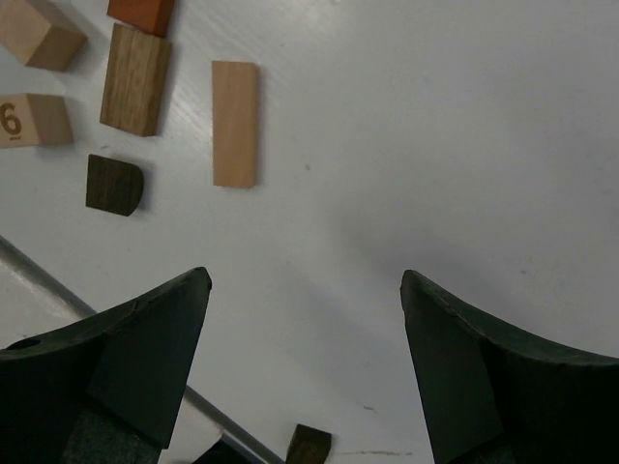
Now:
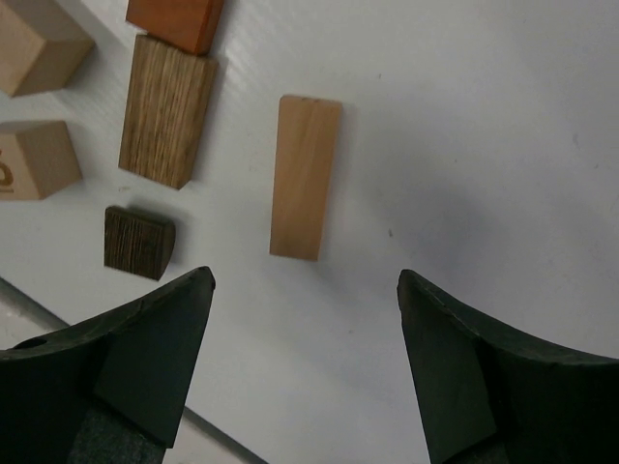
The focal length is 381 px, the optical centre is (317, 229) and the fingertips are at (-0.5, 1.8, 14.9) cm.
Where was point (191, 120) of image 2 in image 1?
[152, 81]
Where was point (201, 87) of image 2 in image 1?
[158, 56]
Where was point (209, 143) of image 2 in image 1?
[166, 103]
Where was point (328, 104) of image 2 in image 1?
[244, 65]
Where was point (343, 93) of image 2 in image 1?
[256, 57]
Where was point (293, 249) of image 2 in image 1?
[231, 180]
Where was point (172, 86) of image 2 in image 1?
[138, 56]
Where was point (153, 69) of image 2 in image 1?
[124, 45]
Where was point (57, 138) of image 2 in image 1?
[56, 106]
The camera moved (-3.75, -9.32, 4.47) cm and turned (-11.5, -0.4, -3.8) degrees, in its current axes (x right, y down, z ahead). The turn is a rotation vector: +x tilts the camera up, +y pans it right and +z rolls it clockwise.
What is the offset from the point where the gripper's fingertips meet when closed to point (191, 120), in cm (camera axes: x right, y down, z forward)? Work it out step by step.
In image 1: (152, 81)
Lens distortion: small
Corrected for the turn = (152, 81) rotated by (11.5, 0.4, 3.8) degrees = (151, -27)
Shift in y = -27 − 120 = -147 px
Pixels from centre = -27 − 229 = -256 px
Depth = (focal length × move down − pixels from centre × move ahead) / shift = (381 × (-9.32) − (-256) × 4.47) / (-147) = (-3550.92 − (-1144.32)) / (-147) = -2406.6 / (-147) = 16.4 cm
Right of the camera = (x − centre x) × depth / focal length = (191 − 317) × 16.4 / 381 = -5.4 cm
Down from the camera = (y − centre y) × depth / focal length = (120 − 229) × 16.4 / 381 = -4.7 cm
Offset = (right, down, depth) − fingertips = (-5.4, -4.7, 16.4) − (-0.5, 1.8, 14.9) = (-4.9, -6.5, 1.5) cm
Would the fingertips close on that exact spot? no
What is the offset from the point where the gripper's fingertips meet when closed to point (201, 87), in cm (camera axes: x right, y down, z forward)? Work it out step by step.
In image 1: (158, 56)
Lens distortion: small
Corrected for the turn = (158, 56) rotated by (11.5, 0.4, 3.8) degrees = (157, -58)
Shift in y = -58 − 87 = -145 px
Pixels from centre = -58 − 229 = -287 px
Depth = (focal length × move down − pixels from centre × move ahead) / shift = (381 × (-9.32) − (-287) × 4.47) / (-145) = (-3550.92 − (-1282.89)) / (-145) = -2268.03 / (-145) = 15.6 cm
Right of the camera = (x − centre x) × depth / focal length = (201 − 317) × 15.6 / 381 = -4.7 cm
Down from the camera = (y − centre y) × depth / focal length = (87 − 229) × 15.6 / 381 = -5.8 cm
Offset = (right, down, depth) − fingertips = (-4.7, -5.8, 15.6) − (-0.5, 1.8, 14.9) = (-4.2, -7.6, 0.7) cm
Would the fingertips close on that exact spot? no
